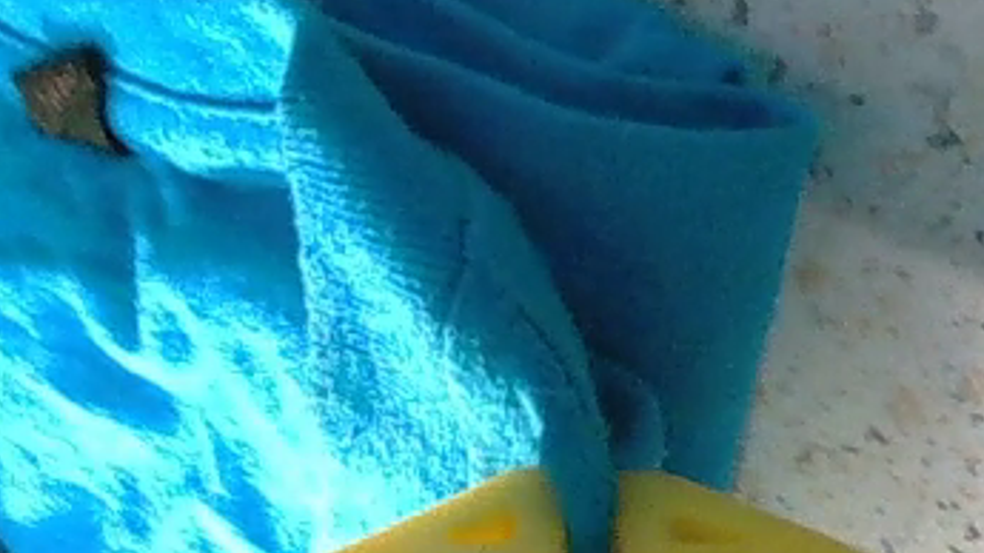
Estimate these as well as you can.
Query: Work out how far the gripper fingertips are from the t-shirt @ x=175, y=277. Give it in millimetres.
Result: 65
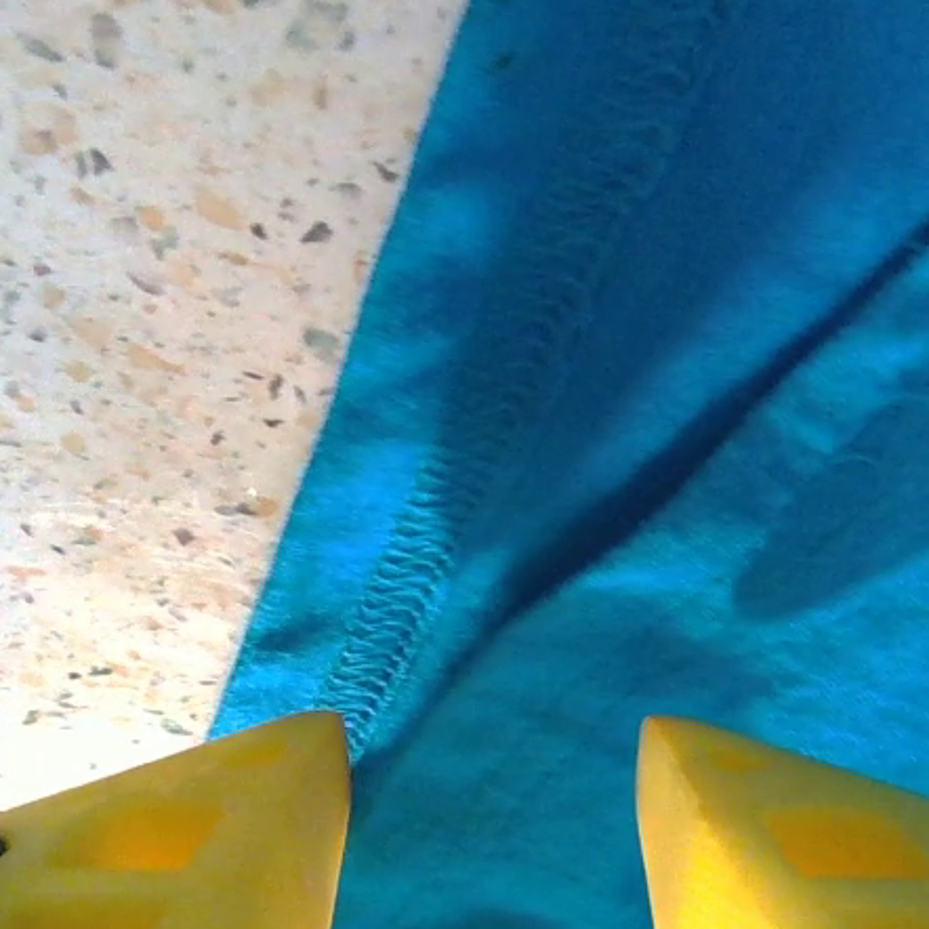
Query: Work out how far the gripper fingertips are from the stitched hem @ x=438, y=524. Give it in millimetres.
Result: 28
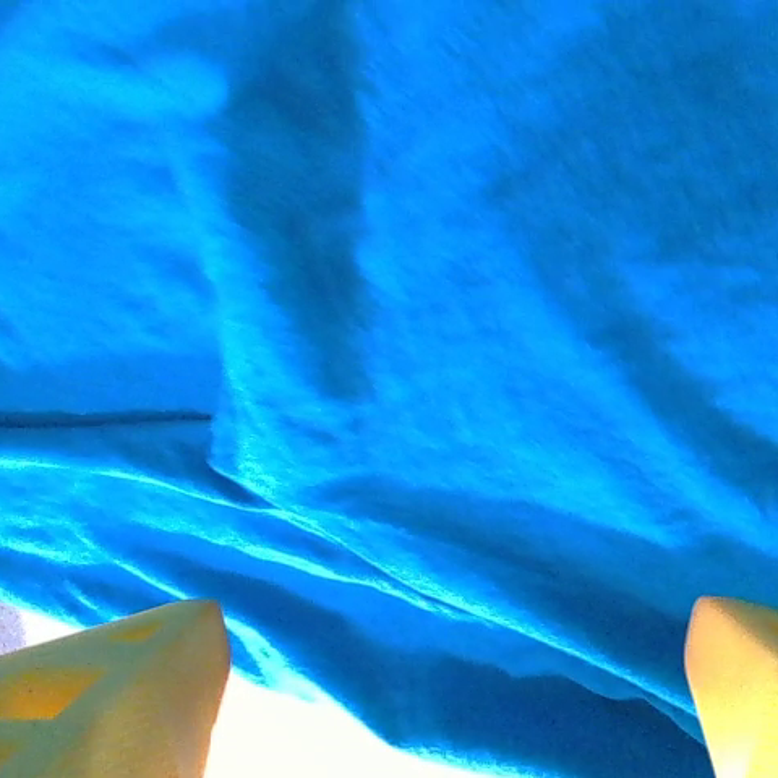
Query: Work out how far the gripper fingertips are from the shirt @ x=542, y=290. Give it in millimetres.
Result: 69
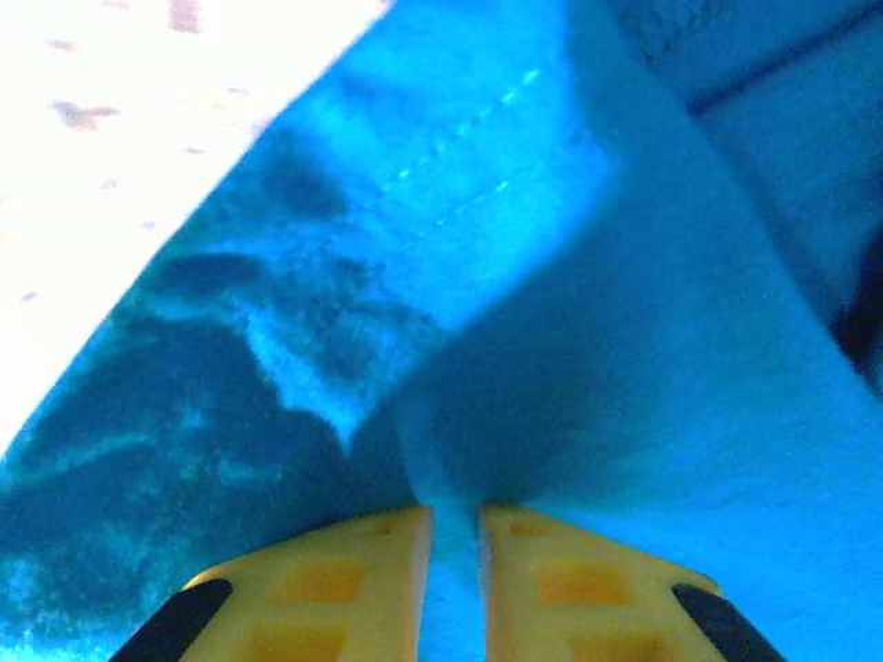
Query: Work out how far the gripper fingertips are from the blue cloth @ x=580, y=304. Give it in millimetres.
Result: 46
